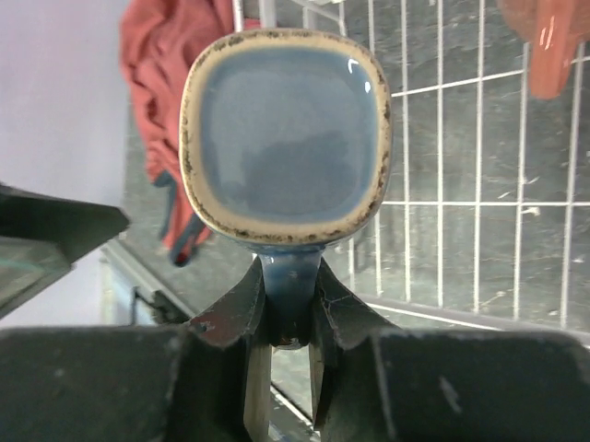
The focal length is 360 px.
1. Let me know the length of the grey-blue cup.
Around 6.9cm long.
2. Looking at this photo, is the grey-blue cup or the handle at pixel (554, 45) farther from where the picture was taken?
It would be the handle.
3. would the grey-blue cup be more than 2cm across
Yep.
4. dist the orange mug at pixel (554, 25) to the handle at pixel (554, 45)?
0.9cm or so.
